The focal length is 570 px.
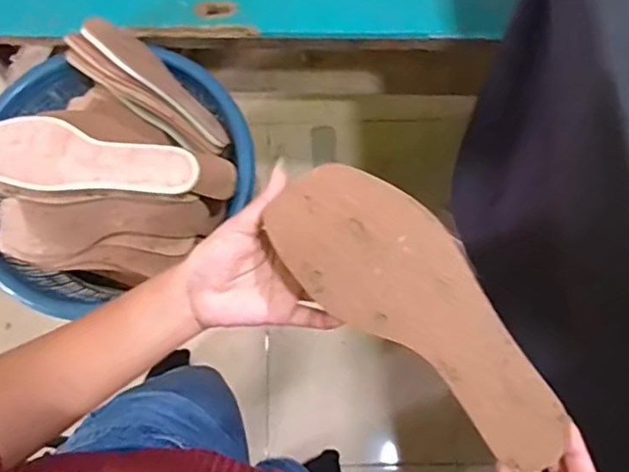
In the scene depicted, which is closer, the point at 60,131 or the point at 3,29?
the point at 60,131

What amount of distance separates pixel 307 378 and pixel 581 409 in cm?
68.1

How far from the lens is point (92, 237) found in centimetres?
70.4

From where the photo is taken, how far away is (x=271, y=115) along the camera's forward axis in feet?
4.651

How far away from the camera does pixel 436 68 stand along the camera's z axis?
121.0 centimetres

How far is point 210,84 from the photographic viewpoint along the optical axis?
811 millimetres

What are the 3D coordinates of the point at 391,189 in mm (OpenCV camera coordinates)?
(48, -29, 351)

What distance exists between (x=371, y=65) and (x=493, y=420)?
0.980m

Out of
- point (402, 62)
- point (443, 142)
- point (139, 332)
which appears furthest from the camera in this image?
point (443, 142)

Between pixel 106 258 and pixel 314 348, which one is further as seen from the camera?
pixel 314 348

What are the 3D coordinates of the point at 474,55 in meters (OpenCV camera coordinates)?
(0.337, -0.380, 1.184)

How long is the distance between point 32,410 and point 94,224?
355 millimetres

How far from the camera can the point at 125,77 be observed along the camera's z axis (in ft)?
2.512

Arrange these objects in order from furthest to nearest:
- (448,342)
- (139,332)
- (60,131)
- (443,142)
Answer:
(443,142)
(60,131)
(139,332)
(448,342)

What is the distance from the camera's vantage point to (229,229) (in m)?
0.382

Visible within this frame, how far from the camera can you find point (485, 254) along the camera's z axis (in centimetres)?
101.0

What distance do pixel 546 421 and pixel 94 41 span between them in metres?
0.705

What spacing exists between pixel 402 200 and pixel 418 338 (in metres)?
0.085

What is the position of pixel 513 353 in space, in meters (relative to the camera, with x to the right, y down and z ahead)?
(0.121, 0.072, 0.348)

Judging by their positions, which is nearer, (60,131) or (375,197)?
(375,197)

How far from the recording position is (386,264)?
1.138 feet

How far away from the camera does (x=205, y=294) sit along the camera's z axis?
389 millimetres

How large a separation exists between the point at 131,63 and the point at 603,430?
0.759 m
